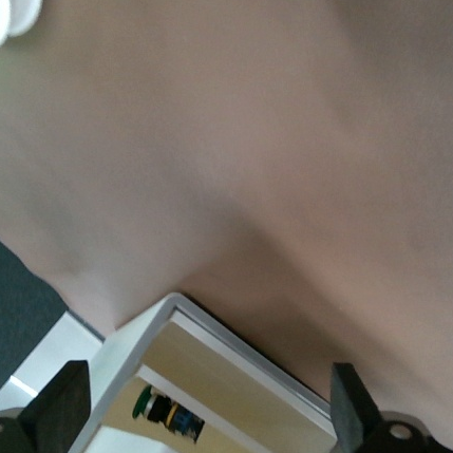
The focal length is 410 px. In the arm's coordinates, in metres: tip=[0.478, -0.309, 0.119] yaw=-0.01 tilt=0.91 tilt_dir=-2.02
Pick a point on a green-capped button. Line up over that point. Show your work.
Green-capped button: pixel (167, 412)
Spot straight below the gripper: (319, 185)
Offset right in the picture ≈ -0.093 m
Offset up in the picture ≈ -0.300 m
Picture right, in the arm's axes = (cos(yaw), sin(yaw)) = (cos(-0.01), sin(-0.01)) = (1.000, -0.010)
Picture up, in the arm's axes = (-sin(yaw), cos(yaw)) = (0.010, 1.000)
Move = offset right × picture right + offset up × picture up = -0.093 × (1.000, -0.010) + (-0.300) × (0.010, 1.000) = (-0.096, -0.299) m
New position = tip + move = (0.478, -0.309) + (-0.096, -0.299) = (0.382, -0.608) m
Distance to move = √((-0.096)² + (-0.299)²) = 0.314 m
Lined up already (within 0.02 m)? 0.314 ≥ 0.02, so no
